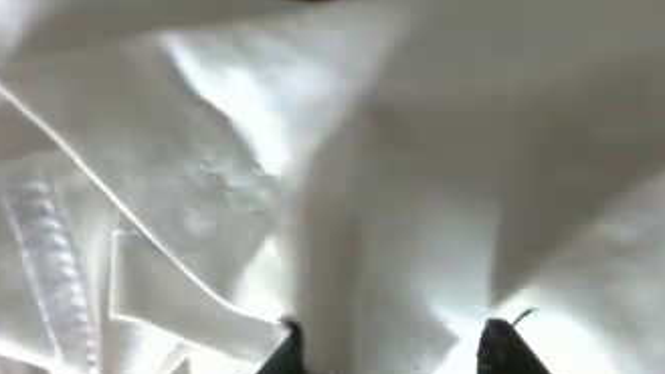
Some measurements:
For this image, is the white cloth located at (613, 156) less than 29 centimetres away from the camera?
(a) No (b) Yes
b

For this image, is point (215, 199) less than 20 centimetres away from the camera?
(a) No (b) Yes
b

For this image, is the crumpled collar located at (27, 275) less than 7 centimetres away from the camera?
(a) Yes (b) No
b

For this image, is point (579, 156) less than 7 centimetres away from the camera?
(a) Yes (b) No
b

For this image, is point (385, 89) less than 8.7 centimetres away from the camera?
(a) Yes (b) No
b

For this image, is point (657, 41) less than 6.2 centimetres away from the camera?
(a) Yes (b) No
b

